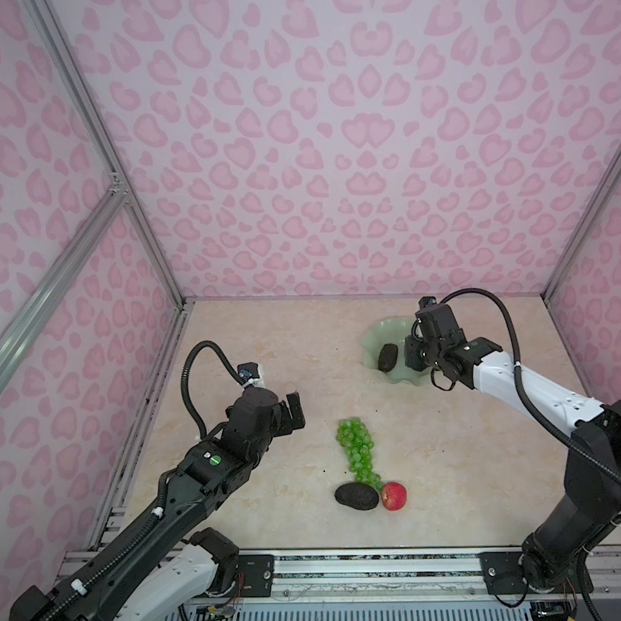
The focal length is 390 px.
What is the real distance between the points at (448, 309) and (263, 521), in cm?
58.7
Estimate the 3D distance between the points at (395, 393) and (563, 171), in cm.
69.0
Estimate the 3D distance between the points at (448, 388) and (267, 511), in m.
0.469
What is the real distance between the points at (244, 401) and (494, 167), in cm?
81.3
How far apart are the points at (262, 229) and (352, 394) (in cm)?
52.0
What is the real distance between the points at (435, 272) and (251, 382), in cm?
75.2
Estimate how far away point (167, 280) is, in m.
1.185
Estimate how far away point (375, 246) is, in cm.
112.2
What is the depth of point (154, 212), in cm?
102.9
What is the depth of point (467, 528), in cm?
81.0
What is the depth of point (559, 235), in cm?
109.5
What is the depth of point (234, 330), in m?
1.164
